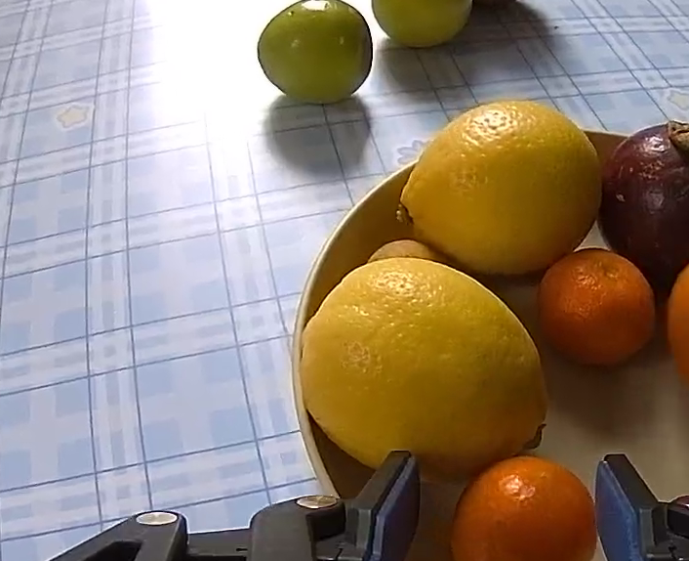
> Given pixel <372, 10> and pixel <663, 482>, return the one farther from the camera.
pixel <372, 10>
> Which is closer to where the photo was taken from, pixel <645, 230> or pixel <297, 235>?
pixel <645, 230>
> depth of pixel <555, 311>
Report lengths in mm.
approx. 213 millimeters
